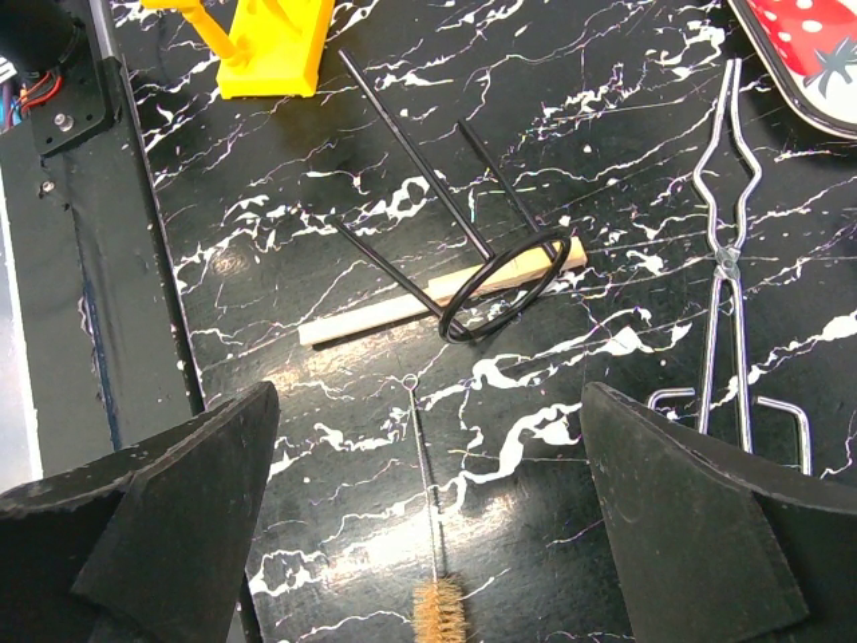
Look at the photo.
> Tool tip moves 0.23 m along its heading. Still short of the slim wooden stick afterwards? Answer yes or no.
no
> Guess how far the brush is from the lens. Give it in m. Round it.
roughly 0.27 m
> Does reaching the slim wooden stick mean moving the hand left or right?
right
